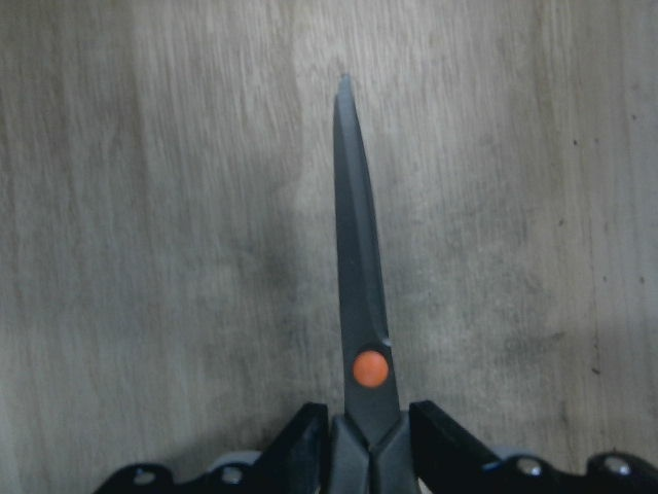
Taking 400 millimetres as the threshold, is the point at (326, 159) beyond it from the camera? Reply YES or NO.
NO
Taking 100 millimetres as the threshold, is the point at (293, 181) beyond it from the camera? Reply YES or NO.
YES
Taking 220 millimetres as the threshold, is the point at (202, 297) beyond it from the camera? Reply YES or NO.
NO
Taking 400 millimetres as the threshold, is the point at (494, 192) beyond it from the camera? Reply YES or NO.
NO
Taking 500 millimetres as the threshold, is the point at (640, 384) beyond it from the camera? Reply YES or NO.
NO
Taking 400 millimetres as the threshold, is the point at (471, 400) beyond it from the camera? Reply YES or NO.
NO
